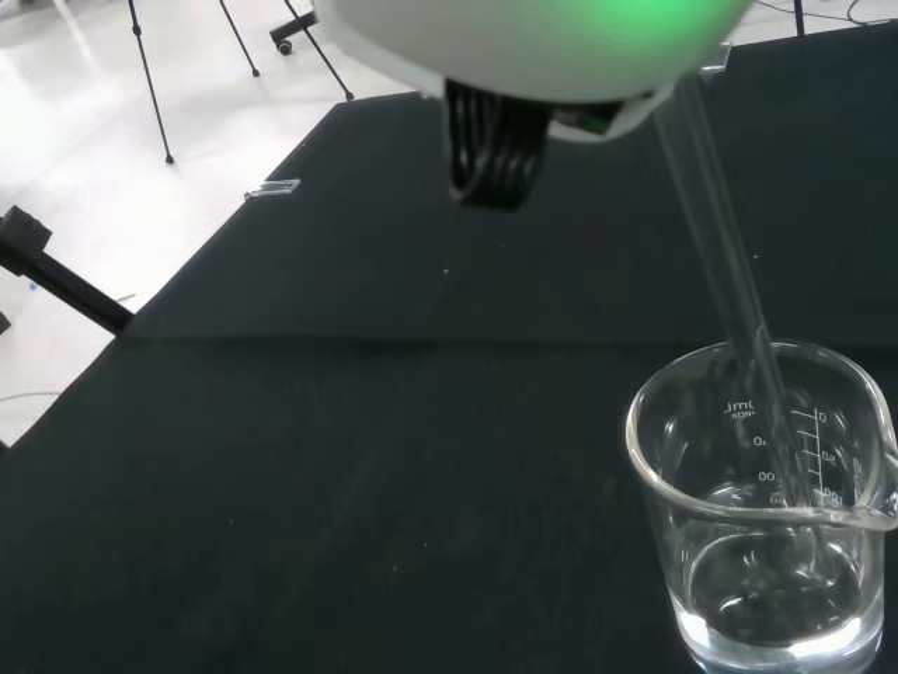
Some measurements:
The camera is 0.28 m above the work surface.
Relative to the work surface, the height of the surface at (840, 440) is 0.07 m.
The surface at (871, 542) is 0.06 m above the work surface.
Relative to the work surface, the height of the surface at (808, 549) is 0.04 m.
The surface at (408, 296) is 0.00 m above the work surface.
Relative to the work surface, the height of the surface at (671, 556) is 0.05 m.
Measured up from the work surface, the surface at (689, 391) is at 0.09 m.
